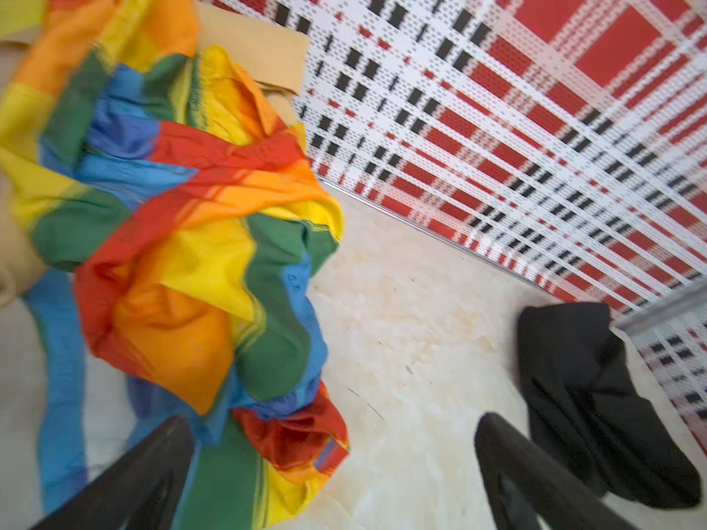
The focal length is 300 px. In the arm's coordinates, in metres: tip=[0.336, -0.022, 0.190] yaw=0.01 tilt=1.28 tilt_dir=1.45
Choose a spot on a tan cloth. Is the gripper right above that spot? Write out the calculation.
Tan cloth: at (1, 263)
Where the gripper would land: (232, 515)
Error right in the image ≈ -0.141 m
Error up in the image ≈ 0.069 m
Image right, in the arm's axes = (cos(yaw), sin(yaw)) = (cos(0.01), sin(0.01)) = (1.000, 0.010)
Image up, in the arm's axes = (-sin(yaw), cos(yaw)) = (-0.010, 1.000)
Move = error right · image right + error up · image up = -0.141 · (1.000, 0.010) + 0.069 · (-0.010, 1.000) = (-0.142, 0.068) m
Target = tip + move = (0.336, -0.022) + (-0.142, 0.068) = (0.194, 0.046) m
Length of the move = √((-0.142)² + 0.068²) = 0.157 m
Lined up (within 0.02 m)? 0.157 ≥ 0.02, so no
